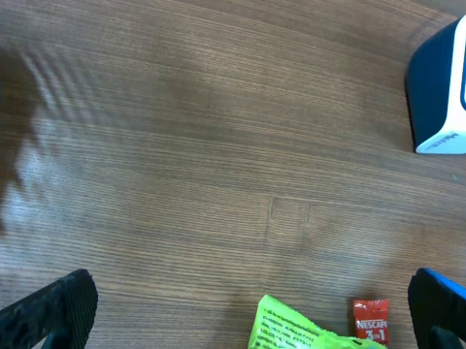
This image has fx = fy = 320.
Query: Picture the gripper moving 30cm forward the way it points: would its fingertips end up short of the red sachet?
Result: No
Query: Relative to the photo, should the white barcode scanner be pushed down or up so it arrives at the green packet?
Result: Down
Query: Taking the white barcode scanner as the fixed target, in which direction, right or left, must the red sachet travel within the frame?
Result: Right
